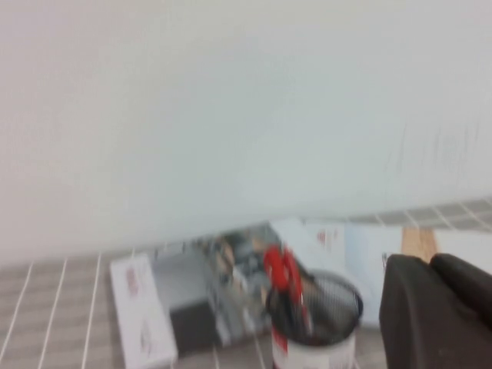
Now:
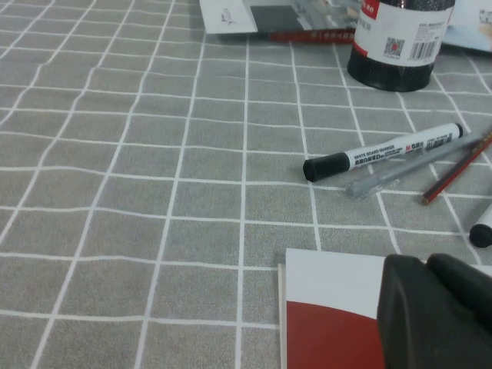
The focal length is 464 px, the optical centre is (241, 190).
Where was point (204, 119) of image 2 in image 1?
out of view
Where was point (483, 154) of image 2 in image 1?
out of view
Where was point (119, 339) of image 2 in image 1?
out of view
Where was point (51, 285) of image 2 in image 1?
out of view
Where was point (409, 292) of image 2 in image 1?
on the gripper
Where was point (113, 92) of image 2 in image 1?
out of view
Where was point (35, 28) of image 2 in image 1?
out of view
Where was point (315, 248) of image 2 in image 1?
out of view
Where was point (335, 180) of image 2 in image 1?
out of view
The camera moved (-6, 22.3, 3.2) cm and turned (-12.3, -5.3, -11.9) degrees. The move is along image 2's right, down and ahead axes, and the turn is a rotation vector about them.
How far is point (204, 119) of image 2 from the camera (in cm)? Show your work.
Match in image 1: out of view, so can't triangulate
Depth by eye ≈ 39.3 cm
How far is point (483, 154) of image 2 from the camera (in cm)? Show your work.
Match in image 1: out of view, so can't triangulate
Depth by eye ≈ 37.6 cm
